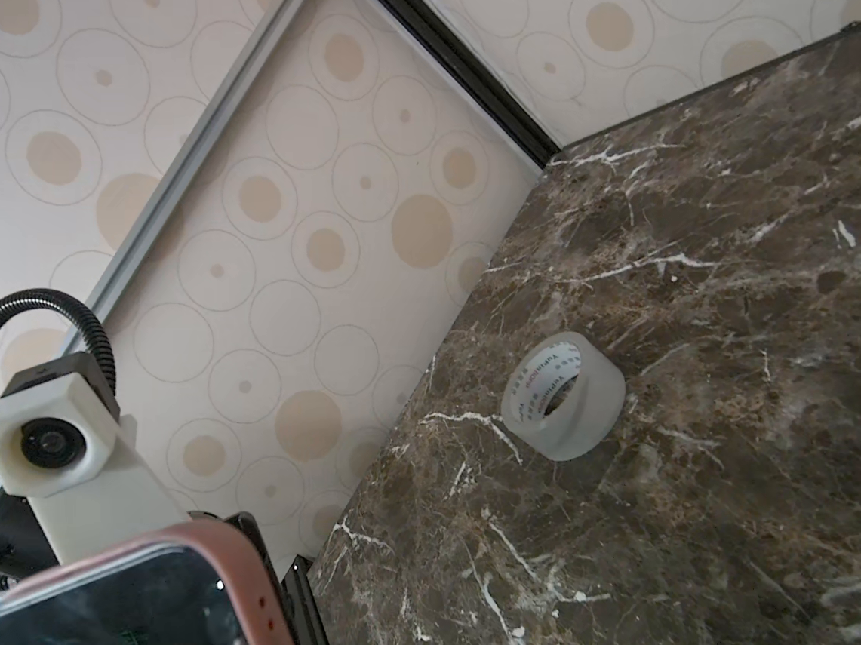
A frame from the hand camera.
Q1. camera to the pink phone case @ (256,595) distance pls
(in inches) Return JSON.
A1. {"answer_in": 4.0}

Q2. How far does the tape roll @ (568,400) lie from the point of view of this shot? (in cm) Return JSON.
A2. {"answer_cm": 40.2}

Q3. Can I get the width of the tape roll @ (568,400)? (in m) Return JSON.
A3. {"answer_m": 0.101}

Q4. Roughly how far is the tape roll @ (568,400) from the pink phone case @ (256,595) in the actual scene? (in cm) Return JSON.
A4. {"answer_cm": 34.6}

